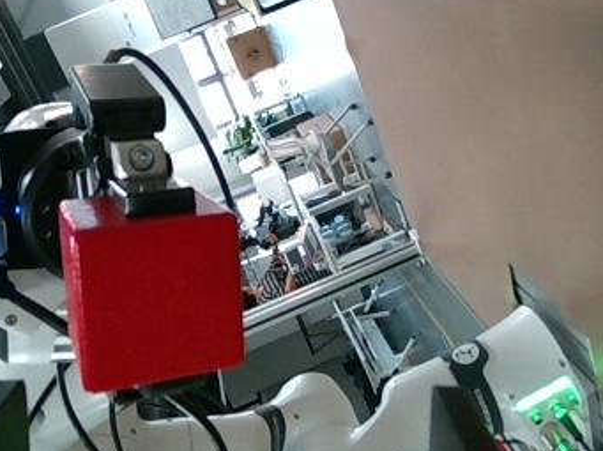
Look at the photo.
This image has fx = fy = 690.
You point straight at the red block at (154, 289) after moving 34 mm left and 1 mm up.
Moving straight along its axis, the tool tip reaches the level of the red block at (154, 289) after 83 mm.
